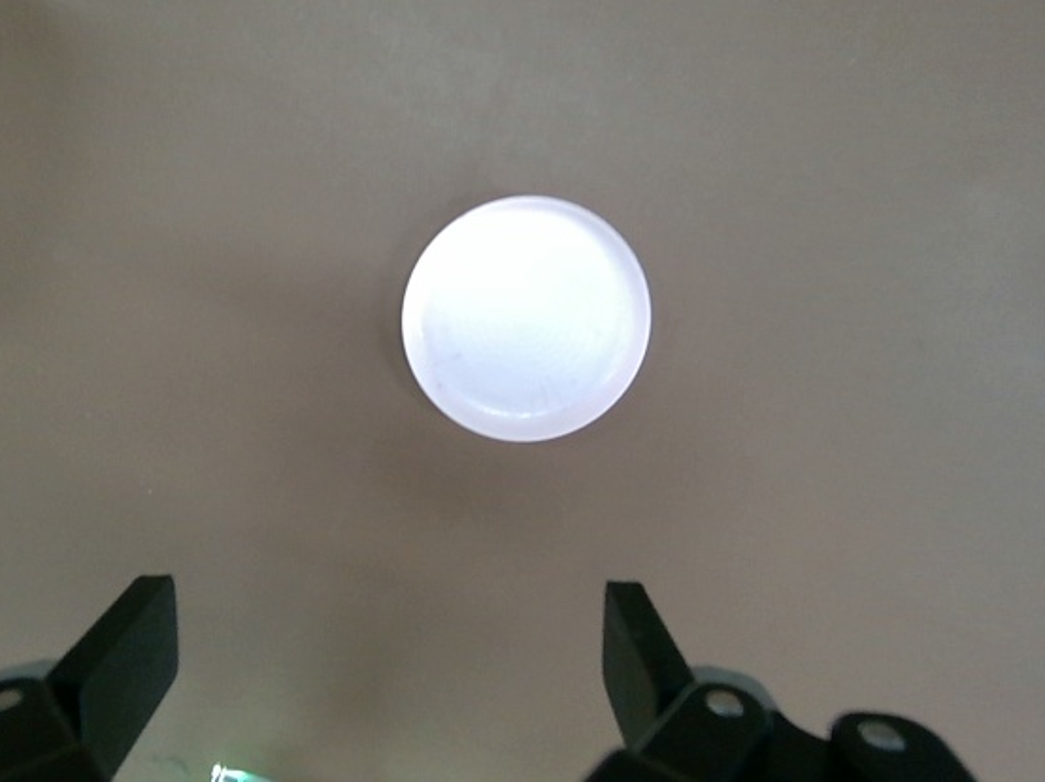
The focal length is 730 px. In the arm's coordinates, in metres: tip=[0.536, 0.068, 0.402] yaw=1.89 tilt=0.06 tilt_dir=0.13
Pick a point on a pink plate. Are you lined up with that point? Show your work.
Pink plate: at (527, 317)
Spot straight below the gripper: (432, 320)
Offset right in the image ≈ 0.073 m
Offset up in the image ≈ 0.000 m
Image right, in the arm's axes = (cos(yaw), sin(yaw)) = (cos(1.89), sin(1.89)) = (-0.314, 0.949)
Image up, in the arm's axes = (-sin(yaw), cos(yaw)) = (-0.949, -0.314)
Move = offset right × image right + offset up × image up = 0.073 × (-0.314, 0.949) + 0.000 × (-0.949, -0.314) = (-0.023, 0.069) m
Goal = tip + move = (0.536, 0.068) + (-0.023, 0.069) = (0.513, 0.137) m
Distance to move = √((-0.023)² + 0.069²) = 0.073 m
Lined up (within 0.02 m)? 0.073 ≥ 0.02, so no
